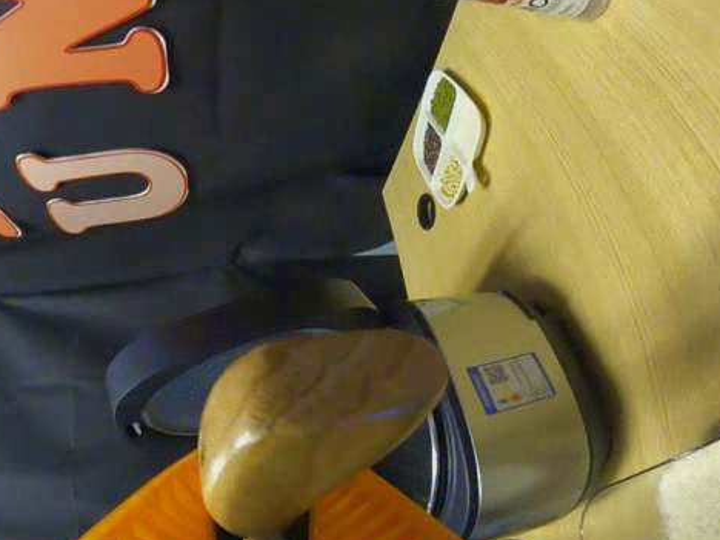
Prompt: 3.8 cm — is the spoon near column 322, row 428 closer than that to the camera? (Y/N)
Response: N

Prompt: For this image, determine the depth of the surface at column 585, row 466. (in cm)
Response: 33.9 cm

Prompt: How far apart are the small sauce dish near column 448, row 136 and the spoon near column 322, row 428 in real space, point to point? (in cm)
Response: 62.6 cm

